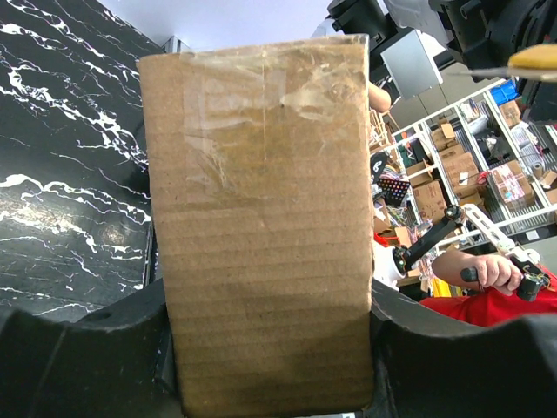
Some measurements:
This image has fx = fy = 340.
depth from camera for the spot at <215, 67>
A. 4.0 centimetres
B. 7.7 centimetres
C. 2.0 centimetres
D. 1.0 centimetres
B
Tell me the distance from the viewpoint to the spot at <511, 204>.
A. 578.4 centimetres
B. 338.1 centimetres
B
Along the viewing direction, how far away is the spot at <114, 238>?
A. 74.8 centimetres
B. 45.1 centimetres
B
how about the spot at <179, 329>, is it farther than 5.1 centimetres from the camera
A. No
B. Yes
B
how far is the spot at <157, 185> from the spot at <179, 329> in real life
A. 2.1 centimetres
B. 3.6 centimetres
B
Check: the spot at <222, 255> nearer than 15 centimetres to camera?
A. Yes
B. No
A
